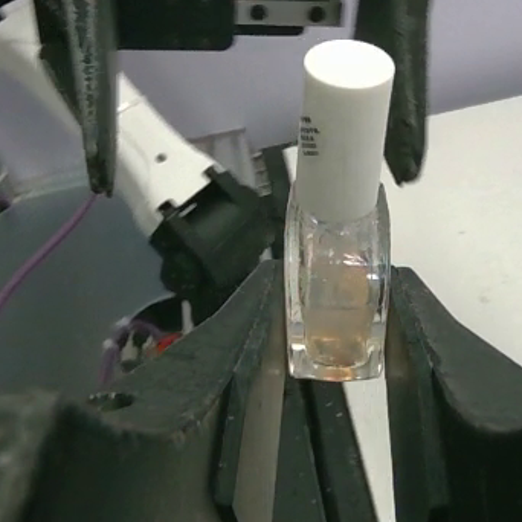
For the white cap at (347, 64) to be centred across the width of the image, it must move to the left.
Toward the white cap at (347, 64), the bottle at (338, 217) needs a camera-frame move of 0.002 metres to the right, 0.025 metres up and 0.013 metres back.
